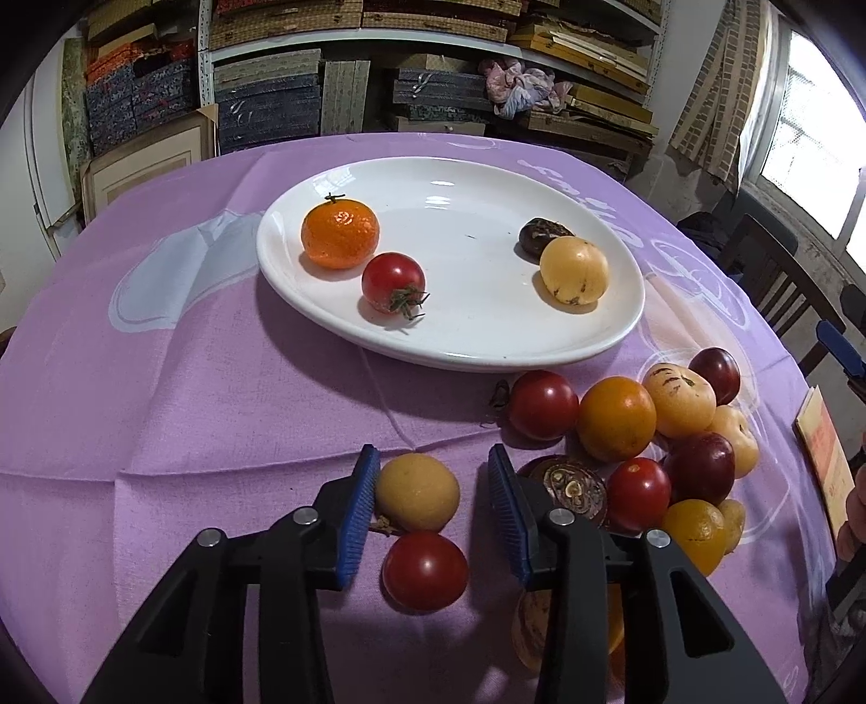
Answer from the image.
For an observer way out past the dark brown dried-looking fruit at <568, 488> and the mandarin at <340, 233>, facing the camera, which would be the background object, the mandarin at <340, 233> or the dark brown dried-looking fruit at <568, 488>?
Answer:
the dark brown dried-looking fruit
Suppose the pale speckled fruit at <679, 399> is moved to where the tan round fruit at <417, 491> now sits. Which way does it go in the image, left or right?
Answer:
left
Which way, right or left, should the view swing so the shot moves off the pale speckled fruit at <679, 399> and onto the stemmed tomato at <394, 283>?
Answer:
left
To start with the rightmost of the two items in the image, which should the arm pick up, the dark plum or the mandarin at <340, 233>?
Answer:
the dark plum
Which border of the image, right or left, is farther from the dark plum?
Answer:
left
